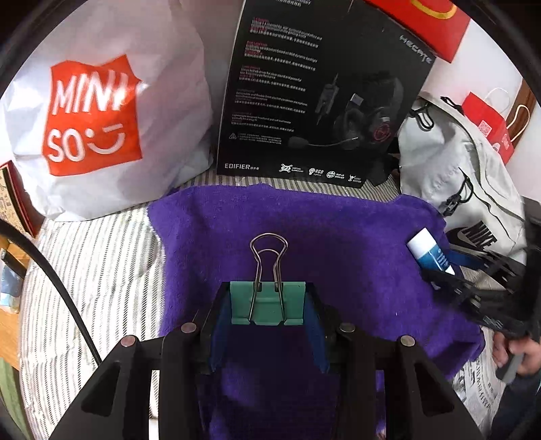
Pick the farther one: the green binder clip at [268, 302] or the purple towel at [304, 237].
The purple towel
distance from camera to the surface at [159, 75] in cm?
7.5 cm
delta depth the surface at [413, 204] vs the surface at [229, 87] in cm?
9.2 cm
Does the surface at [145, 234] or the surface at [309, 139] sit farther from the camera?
The surface at [309, 139]
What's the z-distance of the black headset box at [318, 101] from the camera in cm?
16.9 cm
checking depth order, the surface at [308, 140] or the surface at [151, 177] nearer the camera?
The surface at [151, 177]
